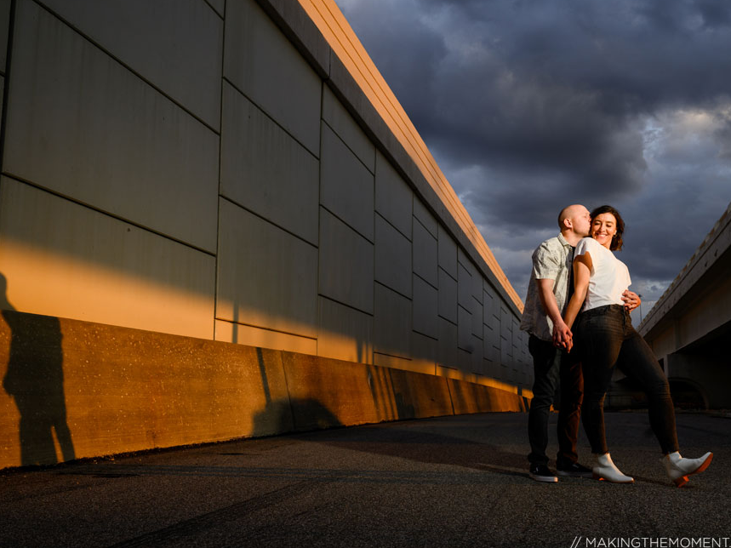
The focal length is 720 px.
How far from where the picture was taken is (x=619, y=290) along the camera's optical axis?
4.67 m

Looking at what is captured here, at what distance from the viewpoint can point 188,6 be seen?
8.02m

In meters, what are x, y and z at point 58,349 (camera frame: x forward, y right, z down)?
(4.93, -2.12, 0.52)

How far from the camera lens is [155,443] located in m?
5.83

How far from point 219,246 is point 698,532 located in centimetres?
632

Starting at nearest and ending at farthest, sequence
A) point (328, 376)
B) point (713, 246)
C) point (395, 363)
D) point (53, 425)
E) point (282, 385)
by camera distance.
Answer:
point (53, 425) < point (282, 385) < point (328, 376) < point (395, 363) < point (713, 246)

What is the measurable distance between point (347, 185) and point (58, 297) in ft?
27.7

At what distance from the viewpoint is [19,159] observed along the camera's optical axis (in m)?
5.38

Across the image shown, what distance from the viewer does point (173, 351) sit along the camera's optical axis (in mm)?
6321

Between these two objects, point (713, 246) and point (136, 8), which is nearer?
point (136, 8)

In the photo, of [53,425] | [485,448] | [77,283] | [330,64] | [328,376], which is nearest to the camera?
[53,425]

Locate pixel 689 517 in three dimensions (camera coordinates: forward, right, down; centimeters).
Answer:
(334, 151, 114)

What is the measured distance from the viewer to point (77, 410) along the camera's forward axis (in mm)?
4983

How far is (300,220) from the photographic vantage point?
10969mm

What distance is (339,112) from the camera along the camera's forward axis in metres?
13.6

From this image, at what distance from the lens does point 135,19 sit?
23.1ft

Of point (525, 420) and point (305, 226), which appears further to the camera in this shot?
point (525, 420)

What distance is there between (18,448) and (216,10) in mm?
6111

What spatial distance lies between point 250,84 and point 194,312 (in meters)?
3.53

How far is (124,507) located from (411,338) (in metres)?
14.7

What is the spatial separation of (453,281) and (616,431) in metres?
15.2

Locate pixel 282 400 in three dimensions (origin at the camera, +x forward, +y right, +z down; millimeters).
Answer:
(8238, -952, 1457)
